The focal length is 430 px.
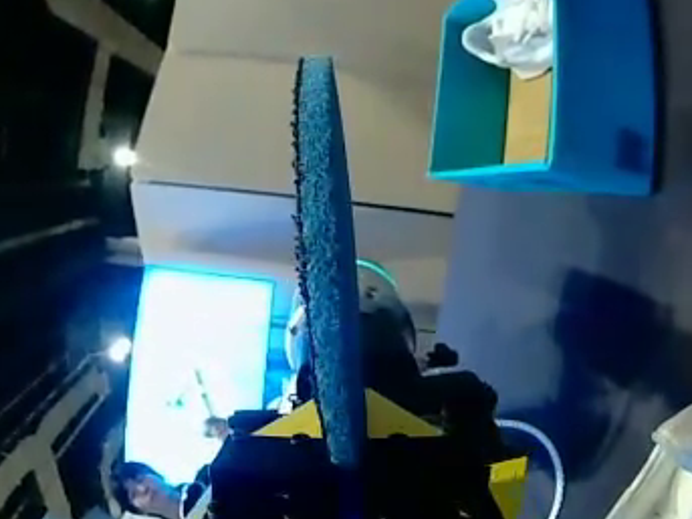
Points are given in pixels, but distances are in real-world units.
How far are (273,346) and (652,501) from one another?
1842mm

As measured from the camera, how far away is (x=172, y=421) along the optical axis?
1.751m

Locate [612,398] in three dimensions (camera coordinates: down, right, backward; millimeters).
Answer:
(158, 291, -384)

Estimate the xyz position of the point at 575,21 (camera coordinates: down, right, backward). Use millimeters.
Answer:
(-222, 218, -312)

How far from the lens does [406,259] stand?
6.685 ft

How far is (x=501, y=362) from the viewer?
657mm

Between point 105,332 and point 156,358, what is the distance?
4.385 m

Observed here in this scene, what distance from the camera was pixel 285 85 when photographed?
1.844 metres

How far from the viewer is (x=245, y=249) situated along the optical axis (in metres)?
1.975

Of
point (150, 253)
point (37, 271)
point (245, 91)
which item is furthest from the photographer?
point (37, 271)

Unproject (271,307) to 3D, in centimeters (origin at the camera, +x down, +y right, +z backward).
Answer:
(22.8, -34.9, -196.1)

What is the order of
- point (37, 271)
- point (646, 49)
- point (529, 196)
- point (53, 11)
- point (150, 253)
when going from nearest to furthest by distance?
point (646, 49), point (529, 196), point (150, 253), point (53, 11), point (37, 271)

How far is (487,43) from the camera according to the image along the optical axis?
0.559 metres

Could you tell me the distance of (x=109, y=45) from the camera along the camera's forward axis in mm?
4054

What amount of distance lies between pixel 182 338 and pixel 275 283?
51.8 cm

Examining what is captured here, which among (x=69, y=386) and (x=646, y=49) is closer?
(x=646, y=49)

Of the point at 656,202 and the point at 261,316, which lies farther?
the point at 261,316

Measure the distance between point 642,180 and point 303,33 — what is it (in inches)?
72.54

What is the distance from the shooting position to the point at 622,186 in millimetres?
355

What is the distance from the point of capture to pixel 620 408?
368 mm

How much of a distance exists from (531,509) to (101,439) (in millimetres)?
6320

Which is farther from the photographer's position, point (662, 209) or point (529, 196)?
point (529, 196)

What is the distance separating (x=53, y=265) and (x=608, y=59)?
5477 mm
